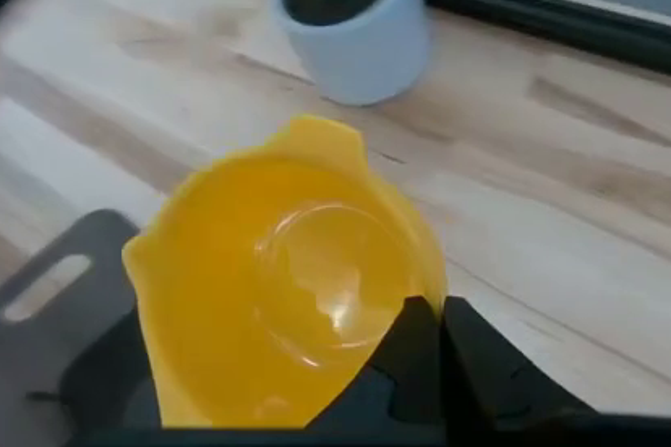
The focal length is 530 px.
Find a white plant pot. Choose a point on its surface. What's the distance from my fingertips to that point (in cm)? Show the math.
Where the fingertips would meet: pixel (427, 325), depth: about 10.9 cm
White plant pot: pixel (362, 54), depth: about 33.5 cm
Forward = object depth - fingertip depth = 33.5 - 10.9 = 22.6 cm
Right of the fingertips: about -2.0 cm
Down from the fingertips: about -13.4 cm
Distance = sqrt(forward^2 + right^2 + down^2) = sqrt(22.6^2 + (-2.0)^2 + (-13.4)^2) = 26.3 cm
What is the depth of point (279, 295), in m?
0.145
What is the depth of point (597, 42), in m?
0.345
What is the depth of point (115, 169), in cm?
42.1
